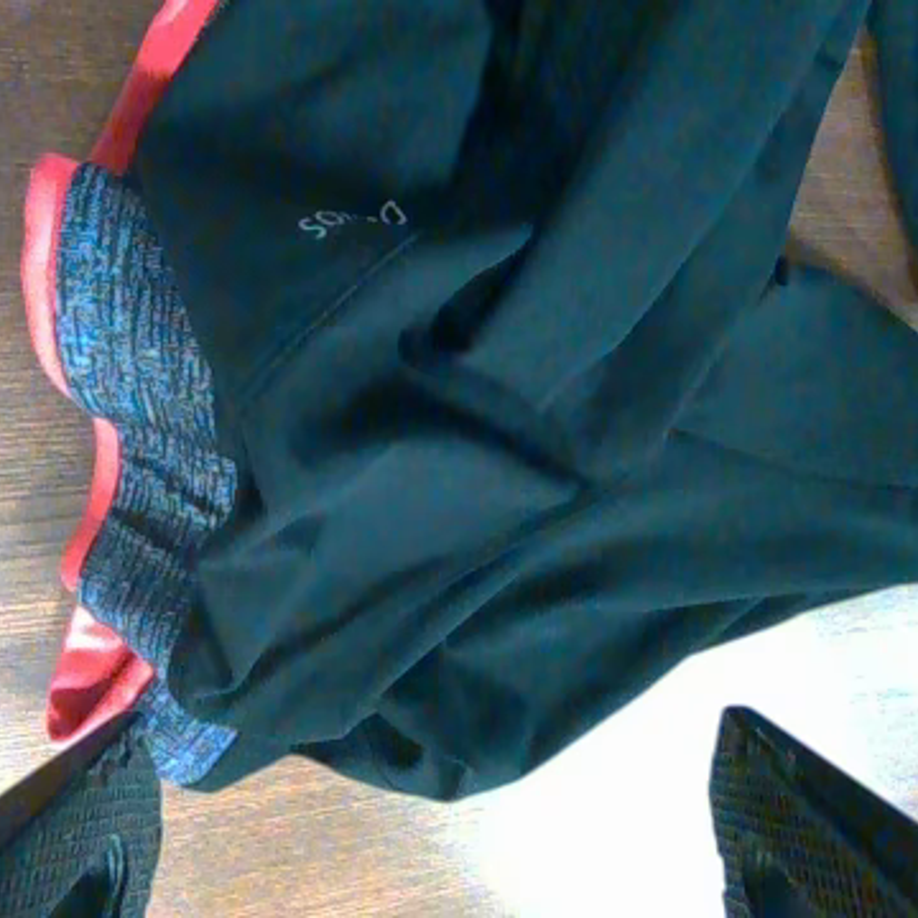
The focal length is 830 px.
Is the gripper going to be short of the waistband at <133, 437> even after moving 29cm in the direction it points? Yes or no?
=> no
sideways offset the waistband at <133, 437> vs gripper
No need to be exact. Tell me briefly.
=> 9cm to the left.
